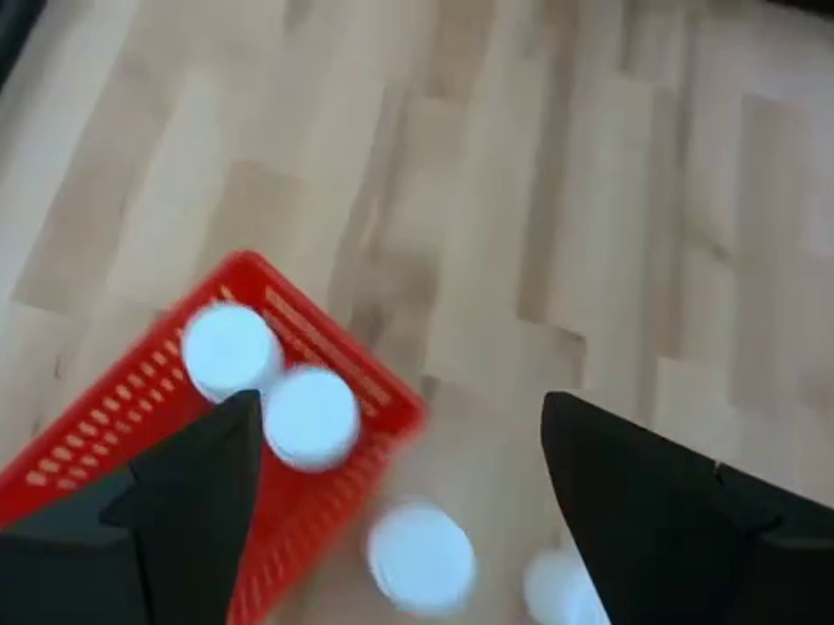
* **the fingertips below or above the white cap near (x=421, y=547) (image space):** Above.
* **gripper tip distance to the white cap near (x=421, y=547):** 126 millimetres.
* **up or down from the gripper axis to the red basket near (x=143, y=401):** Down.
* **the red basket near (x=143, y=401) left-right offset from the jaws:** 110 millimetres left.
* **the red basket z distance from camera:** 266 millimetres.
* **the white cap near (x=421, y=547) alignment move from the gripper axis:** 15 millimetres right, then 100 millimetres down.
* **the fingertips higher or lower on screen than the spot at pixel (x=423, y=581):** Higher.
